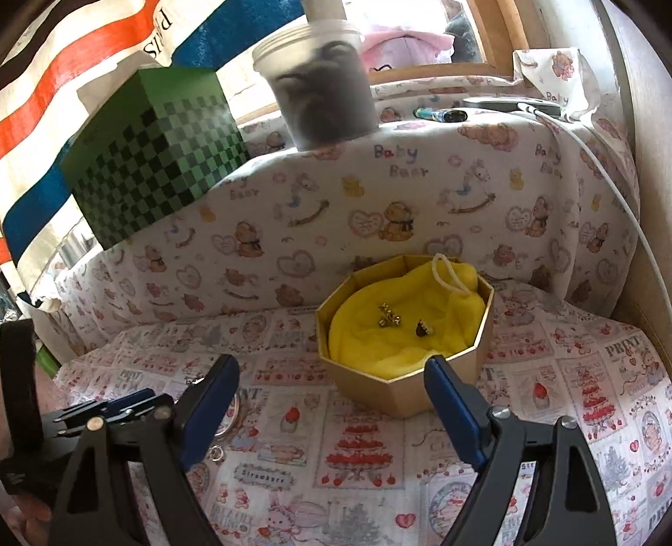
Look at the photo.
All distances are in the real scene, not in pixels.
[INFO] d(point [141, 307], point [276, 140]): 11.7 inches.
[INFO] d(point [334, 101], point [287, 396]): 9.0 inches.
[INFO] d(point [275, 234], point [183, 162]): 4.0 inches.
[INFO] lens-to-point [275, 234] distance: 8.9 inches.
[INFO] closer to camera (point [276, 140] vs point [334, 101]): Point [334, 101].
